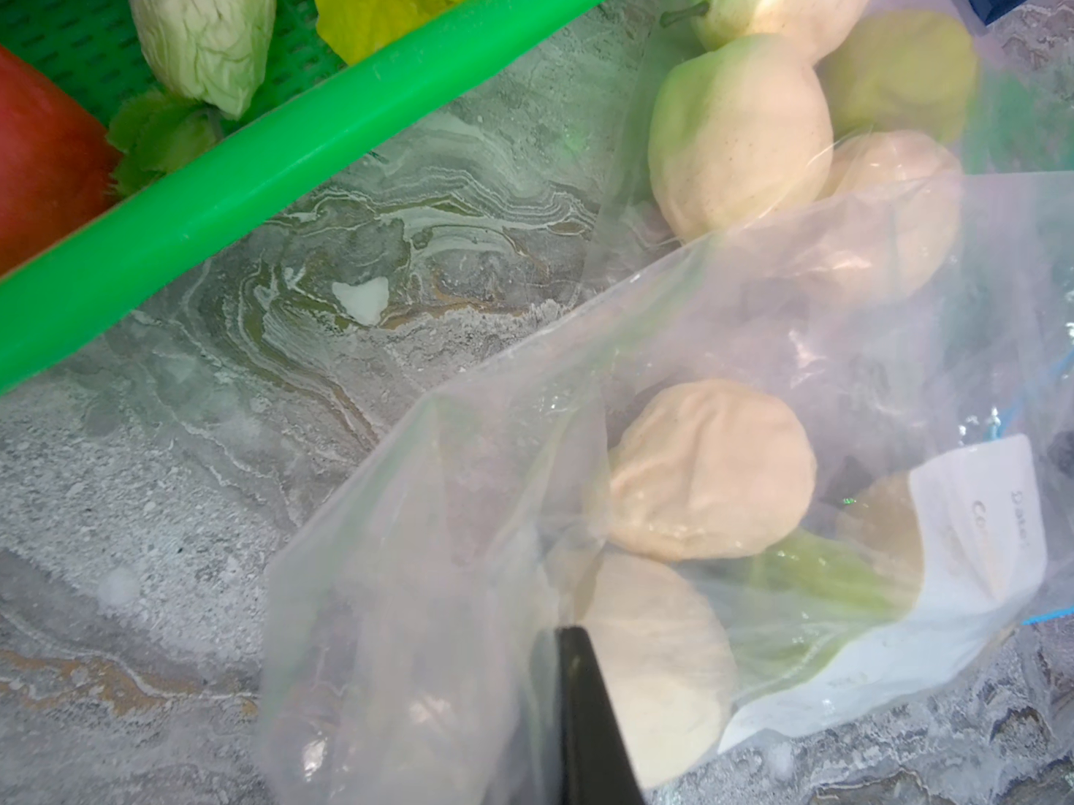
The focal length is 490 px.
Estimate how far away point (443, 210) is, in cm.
20.9
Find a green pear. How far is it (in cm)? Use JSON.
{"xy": [740, 122], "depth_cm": 17.7}
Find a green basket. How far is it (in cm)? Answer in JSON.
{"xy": [58, 16], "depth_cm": 16.6}
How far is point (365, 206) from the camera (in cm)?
20.0
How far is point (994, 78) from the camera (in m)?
0.315
